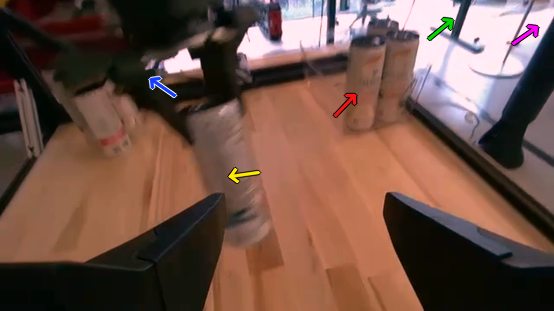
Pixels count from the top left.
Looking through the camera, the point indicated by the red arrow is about 0.49 meters away.
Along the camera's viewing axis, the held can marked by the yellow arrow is 0.28 meters out.
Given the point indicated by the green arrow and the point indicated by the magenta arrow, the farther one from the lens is the point indicated by the green arrow.
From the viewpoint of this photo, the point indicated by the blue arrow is 0.23 meters away.
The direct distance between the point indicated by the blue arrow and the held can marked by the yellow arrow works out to 0.11 meters.
